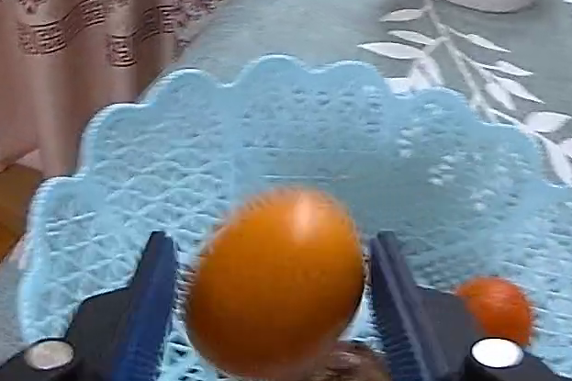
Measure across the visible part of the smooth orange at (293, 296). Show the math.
Real span ≈ 3.1 cm
Endpoints: (212, 238), (343, 331)
Span in pixels = √((343 − 212)² + (331 − 238)²) = 161 px
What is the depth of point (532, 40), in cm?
40.5
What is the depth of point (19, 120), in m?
1.059
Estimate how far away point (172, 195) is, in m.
0.214
